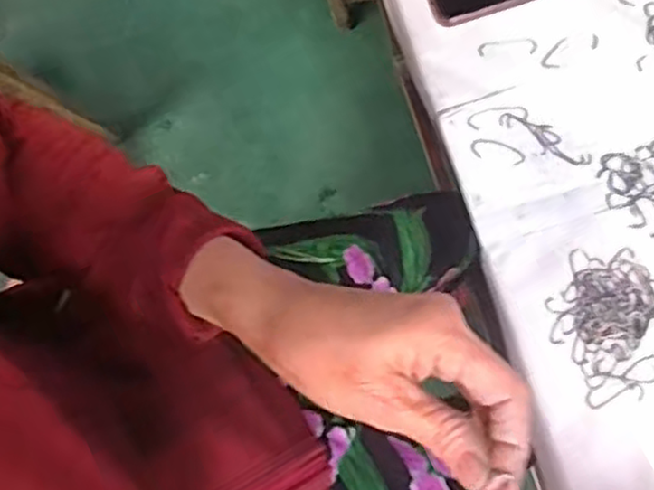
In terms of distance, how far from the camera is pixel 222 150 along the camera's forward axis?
133.0cm

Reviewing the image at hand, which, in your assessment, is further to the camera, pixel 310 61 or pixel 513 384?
pixel 310 61

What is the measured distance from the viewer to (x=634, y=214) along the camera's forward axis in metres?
0.43

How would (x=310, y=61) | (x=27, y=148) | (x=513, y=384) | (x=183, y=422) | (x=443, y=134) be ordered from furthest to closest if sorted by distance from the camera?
(x=310, y=61) → (x=443, y=134) → (x=183, y=422) → (x=27, y=148) → (x=513, y=384)

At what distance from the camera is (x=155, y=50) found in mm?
1452

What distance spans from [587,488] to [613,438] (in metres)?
0.04

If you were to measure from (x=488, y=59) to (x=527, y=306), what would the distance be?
0.573 ft

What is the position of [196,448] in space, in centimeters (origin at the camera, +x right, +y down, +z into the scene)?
(-6.7, 11.0, 40.9)

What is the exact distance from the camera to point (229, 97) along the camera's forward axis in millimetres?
1358

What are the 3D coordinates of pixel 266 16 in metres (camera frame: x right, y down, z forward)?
(-0.116, -0.461, 1.388)

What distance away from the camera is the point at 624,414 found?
421mm

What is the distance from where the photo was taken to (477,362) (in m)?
0.27

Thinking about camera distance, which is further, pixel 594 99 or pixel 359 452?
pixel 359 452

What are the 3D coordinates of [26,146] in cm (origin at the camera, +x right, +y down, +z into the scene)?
(-14.4, -5.1, 36.7)

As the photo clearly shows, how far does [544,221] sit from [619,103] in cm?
10.1

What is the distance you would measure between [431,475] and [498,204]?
315 mm

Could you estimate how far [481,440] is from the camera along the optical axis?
0.28m

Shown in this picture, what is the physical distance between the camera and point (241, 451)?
41.8 centimetres

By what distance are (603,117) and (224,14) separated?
44.04 inches

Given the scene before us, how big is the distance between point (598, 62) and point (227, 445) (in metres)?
0.34

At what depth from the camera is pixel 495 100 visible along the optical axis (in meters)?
0.46

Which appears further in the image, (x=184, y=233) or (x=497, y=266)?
(x=497, y=266)

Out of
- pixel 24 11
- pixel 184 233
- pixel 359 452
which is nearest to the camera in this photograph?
pixel 184 233
